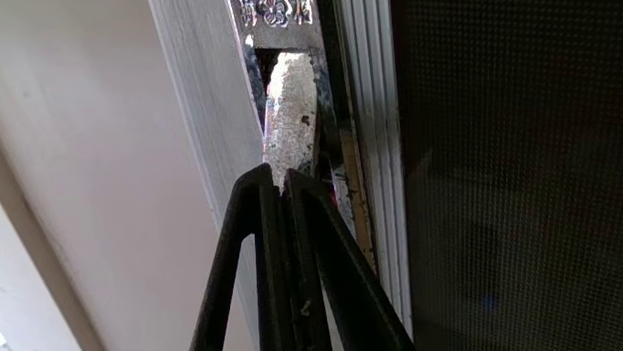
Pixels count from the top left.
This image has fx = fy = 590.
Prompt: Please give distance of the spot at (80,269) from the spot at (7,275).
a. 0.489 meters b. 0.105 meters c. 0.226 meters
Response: c

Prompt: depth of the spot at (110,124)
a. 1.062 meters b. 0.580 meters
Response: b

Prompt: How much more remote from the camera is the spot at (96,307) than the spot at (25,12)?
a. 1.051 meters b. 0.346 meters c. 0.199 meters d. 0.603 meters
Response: b

